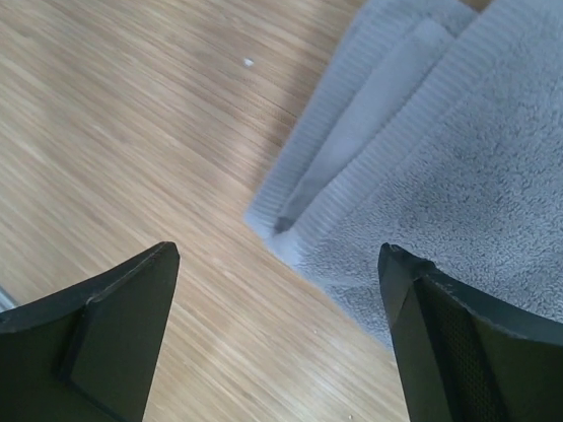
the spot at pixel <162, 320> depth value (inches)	5.3
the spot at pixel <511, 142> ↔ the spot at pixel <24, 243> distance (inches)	14.0
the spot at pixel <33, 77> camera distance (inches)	10.2
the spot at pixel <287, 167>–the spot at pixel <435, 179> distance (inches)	2.5
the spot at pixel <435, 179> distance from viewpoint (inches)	5.8
